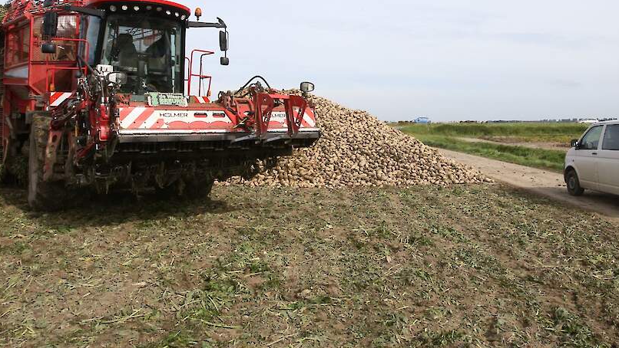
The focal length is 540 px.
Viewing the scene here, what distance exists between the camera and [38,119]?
7.74 meters

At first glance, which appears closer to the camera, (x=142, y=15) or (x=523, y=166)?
(x=142, y=15)

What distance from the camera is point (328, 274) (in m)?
5.61

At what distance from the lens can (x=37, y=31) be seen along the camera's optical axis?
8.95 metres

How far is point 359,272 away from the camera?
18.6ft

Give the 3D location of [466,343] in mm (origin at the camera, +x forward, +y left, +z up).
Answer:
(4105, -1194, -1292)

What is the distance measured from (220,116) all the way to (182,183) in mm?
1421

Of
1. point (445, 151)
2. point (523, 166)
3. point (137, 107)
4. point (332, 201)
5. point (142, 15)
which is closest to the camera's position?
point (137, 107)

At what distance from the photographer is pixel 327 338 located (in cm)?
421

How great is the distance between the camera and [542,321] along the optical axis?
454 centimetres

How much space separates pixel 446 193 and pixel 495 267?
5.50 m

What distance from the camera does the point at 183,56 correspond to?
27.8 ft

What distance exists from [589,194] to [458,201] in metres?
3.94

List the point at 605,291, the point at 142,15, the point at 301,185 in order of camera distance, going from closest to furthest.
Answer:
1. the point at 605,291
2. the point at 142,15
3. the point at 301,185

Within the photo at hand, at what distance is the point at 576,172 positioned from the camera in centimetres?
1173

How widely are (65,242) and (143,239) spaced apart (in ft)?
2.90

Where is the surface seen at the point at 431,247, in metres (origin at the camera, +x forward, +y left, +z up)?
(6.65, -1.51, -0.91)

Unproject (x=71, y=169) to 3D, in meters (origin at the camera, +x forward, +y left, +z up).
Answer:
(7.07, 3.09, 0.07)

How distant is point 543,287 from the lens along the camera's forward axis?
542 centimetres

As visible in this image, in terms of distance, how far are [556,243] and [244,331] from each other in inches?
186

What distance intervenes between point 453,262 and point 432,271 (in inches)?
18.1

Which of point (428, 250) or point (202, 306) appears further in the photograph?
point (428, 250)

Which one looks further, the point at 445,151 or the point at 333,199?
the point at 445,151
